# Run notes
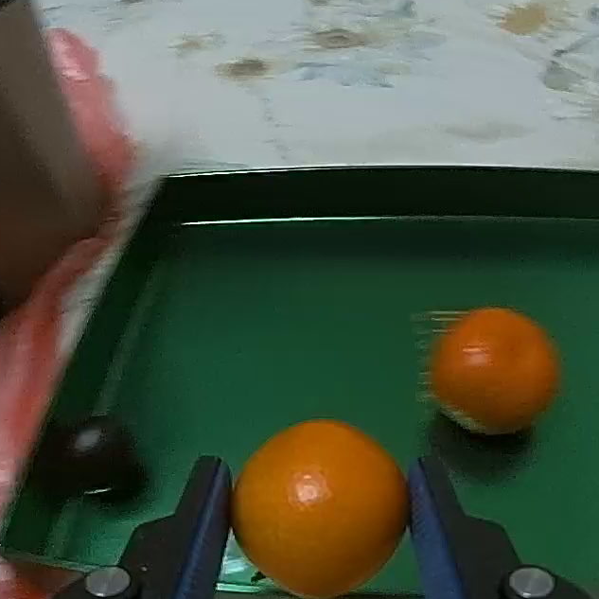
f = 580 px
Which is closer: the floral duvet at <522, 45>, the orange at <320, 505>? The orange.
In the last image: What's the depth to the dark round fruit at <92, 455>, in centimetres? Around 19.1 cm.
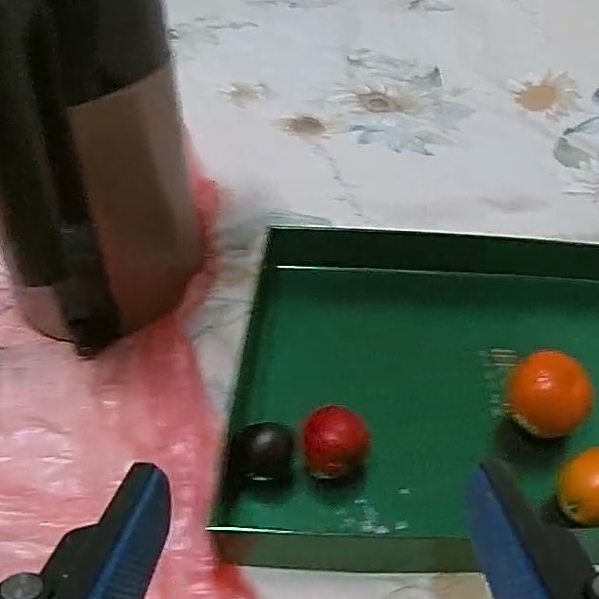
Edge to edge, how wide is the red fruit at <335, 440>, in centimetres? Around 3.3 cm.
